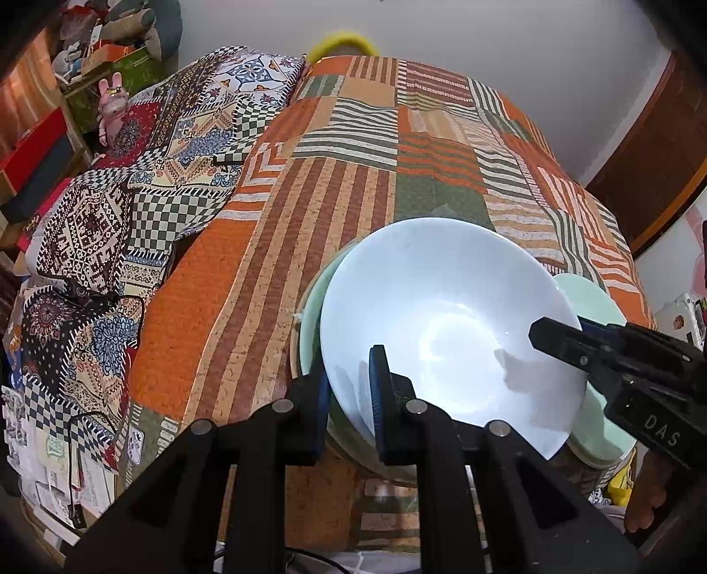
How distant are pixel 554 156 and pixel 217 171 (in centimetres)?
86.8

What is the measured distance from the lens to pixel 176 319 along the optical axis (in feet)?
0.577

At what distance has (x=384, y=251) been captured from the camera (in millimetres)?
148

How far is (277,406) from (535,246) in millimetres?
277

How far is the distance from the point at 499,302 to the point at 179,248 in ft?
0.977

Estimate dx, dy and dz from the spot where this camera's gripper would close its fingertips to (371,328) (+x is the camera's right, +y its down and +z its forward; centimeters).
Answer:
(0.9, -1.2, 1.1)

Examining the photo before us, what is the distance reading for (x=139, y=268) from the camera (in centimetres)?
33.3

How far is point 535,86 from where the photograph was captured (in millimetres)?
1039

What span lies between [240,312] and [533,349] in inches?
7.89

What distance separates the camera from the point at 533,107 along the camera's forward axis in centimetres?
118.7

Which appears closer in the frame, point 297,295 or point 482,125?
point 297,295

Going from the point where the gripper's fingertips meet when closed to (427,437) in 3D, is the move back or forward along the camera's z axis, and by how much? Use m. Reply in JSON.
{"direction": "back", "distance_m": 0.068}

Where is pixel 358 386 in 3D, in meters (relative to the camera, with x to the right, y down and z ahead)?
(0.002, 0.046, 0.118)

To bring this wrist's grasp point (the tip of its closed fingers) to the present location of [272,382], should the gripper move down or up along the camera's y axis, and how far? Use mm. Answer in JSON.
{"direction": "down", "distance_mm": 26}

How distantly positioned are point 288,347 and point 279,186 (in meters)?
0.167

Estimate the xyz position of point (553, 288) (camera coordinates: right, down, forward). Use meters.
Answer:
(0.122, 0.002, 0.135)

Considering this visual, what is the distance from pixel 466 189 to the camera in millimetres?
285

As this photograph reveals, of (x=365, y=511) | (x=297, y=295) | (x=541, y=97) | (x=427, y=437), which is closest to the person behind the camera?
(x=427, y=437)

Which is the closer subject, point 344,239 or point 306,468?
point 306,468

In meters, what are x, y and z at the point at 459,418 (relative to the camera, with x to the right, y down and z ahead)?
(0.060, 0.077, 0.135)

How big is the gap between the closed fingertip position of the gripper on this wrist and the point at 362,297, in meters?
0.030

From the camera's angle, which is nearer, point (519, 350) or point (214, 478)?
point (214, 478)

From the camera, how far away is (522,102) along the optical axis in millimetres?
1166

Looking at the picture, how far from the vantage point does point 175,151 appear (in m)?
0.413

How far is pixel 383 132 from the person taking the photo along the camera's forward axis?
1.086 ft

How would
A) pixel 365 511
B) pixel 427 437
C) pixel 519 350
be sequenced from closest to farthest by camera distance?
pixel 427 437
pixel 365 511
pixel 519 350

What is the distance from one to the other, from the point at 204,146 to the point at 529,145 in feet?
2.153
